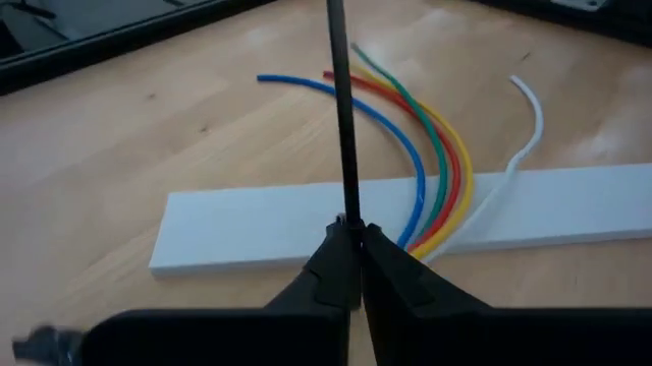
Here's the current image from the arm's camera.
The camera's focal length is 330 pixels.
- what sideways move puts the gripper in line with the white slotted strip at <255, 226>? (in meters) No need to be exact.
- left 0.05m
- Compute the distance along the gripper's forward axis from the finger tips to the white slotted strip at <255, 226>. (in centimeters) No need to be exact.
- about 7cm
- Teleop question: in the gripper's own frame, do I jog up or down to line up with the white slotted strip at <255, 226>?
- down
